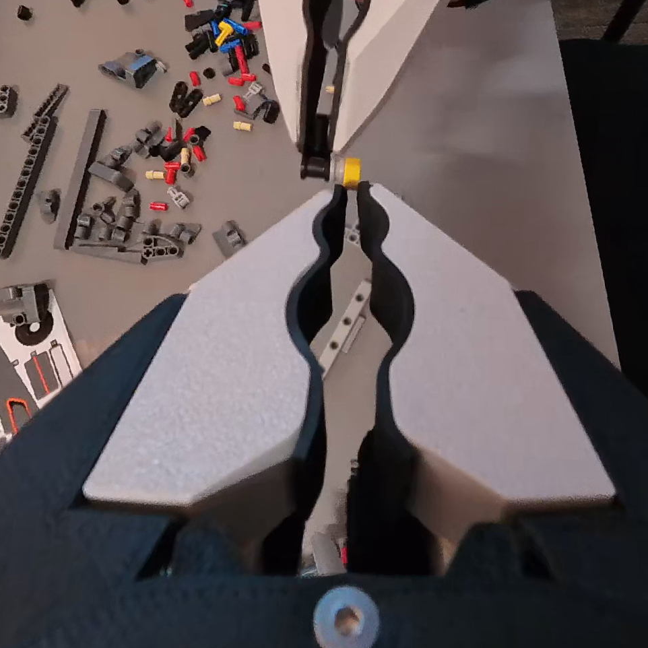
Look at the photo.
What's the z-distance of pixel 197,386 from the camera? Report lengths in cm. 8.0
Estimate the distance between the camera and pixel 33,339. Report lengths in cm. 34.9
Is it pixel 142,475 or pixel 4,389 that's farther from the camera? pixel 4,389
What distance separates pixel 168,440 from the camera? Report lengths in cm. 7.4
Say the depth of pixel 175,598. Report lengths in cm. 5.6
